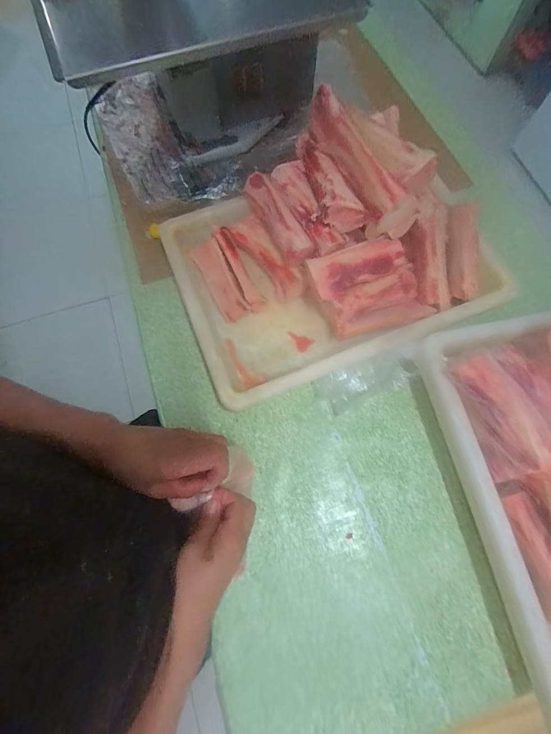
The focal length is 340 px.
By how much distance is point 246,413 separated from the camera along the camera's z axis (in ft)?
2.093

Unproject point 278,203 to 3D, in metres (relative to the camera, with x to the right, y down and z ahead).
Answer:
(0.006, -0.315, 0.643)

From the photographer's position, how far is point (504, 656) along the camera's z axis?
0.520 metres

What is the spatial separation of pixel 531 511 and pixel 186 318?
2.241 feet

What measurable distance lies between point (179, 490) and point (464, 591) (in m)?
0.506

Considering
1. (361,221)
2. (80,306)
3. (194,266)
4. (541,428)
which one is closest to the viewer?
(541,428)

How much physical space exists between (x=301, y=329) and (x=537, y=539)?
19.78 inches

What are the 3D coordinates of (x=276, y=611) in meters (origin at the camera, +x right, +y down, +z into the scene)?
(0.002, 0.396, 0.542)

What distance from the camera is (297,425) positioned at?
2.056 feet

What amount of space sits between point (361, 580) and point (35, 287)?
75.59 inches

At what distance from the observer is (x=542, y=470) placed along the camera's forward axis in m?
0.478

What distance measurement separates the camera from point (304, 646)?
53.0 centimetres

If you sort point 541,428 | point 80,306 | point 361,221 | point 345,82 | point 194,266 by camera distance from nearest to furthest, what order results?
point 541,428 < point 361,221 < point 194,266 < point 345,82 < point 80,306

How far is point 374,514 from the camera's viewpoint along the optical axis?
1.877 ft

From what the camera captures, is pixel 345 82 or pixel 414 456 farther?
pixel 345 82

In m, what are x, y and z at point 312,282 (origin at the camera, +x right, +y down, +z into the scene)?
(0.069, -0.156, 0.621)

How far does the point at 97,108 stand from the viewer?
0.924m

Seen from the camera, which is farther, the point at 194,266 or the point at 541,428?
the point at 194,266

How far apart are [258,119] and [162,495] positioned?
0.887m

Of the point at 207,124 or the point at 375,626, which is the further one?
the point at 207,124

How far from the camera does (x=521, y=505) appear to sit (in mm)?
506

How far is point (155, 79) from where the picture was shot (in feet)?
2.820

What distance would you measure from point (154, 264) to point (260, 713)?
88.3cm
